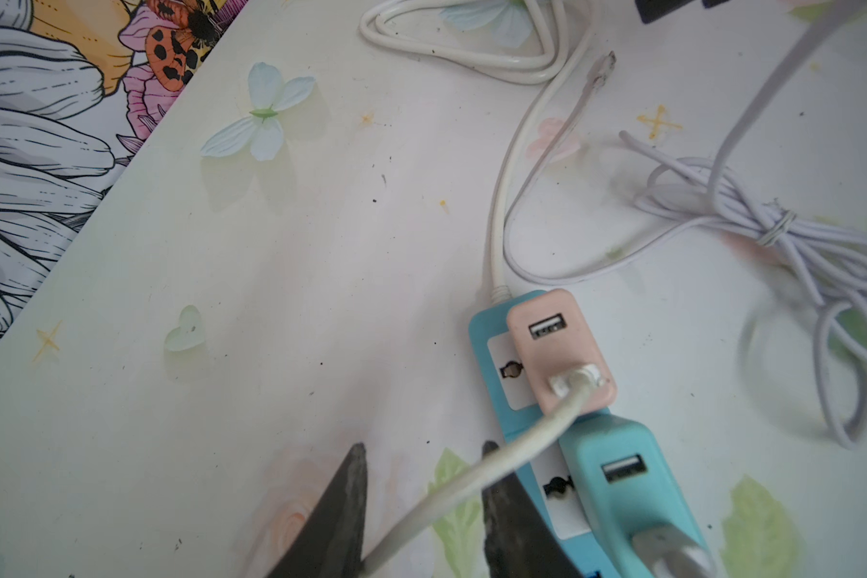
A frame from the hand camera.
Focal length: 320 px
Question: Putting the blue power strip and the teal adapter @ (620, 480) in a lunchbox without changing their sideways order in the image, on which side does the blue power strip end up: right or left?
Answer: left

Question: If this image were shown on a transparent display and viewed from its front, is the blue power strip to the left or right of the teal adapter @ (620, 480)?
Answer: left

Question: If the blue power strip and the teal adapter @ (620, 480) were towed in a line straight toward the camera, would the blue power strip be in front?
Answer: no

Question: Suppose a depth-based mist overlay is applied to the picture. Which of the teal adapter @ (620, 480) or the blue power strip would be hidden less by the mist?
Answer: the teal adapter

